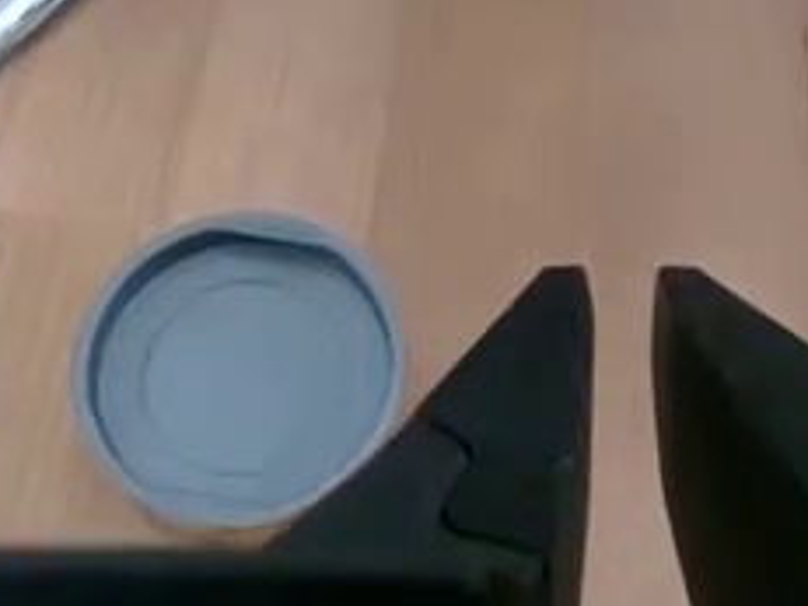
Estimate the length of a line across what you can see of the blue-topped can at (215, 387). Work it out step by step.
True size ~ 6.1 cm
Edges: (111, 466), (368, 273)
Size in pixels = sqrt((368 - 111)**2 + (466 - 273)**2) = 321 px
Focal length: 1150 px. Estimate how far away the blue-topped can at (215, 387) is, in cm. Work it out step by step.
Depth = focal length * true size / size in pixels = 1150 * 6.1 / 321 = 21.9 cm
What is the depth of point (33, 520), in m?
0.235
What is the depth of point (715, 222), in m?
0.288
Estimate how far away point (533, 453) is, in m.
0.071
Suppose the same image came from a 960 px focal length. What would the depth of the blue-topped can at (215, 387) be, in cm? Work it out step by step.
Depth = focal length * true size / size in pixels = 960 * 6.1 / 321 = 18.2 cm
